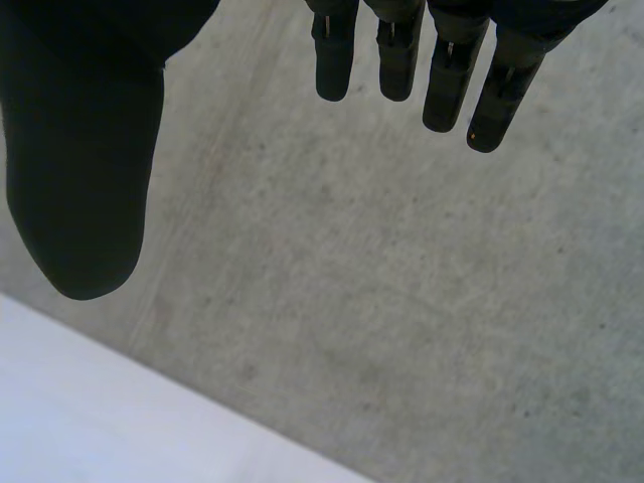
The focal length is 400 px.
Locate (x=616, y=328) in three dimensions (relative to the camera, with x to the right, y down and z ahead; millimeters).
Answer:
(460, 140, 606)

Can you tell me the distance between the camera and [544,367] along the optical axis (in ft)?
2.03

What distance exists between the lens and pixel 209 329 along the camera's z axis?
668 mm

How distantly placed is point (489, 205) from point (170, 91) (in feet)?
1.83

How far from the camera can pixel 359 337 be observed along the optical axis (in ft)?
2.12

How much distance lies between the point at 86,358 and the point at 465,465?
25.02 inches

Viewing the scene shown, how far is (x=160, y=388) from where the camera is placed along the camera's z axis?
63.6 centimetres

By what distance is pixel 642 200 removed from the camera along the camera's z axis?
59.6 centimetres

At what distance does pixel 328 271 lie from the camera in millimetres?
648

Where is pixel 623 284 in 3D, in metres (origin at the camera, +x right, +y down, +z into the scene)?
(0.469, 0.071, 0.603)

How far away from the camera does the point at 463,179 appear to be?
0.62m

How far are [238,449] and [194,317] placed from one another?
21.9cm

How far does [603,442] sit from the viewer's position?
61.3 centimetres

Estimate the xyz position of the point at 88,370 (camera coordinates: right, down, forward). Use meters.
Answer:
(-0.357, 0.206, 0.609)

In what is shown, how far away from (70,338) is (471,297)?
26.17 inches

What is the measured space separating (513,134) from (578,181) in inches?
4.80

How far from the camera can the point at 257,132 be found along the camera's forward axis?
654 mm

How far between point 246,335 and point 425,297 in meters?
0.30
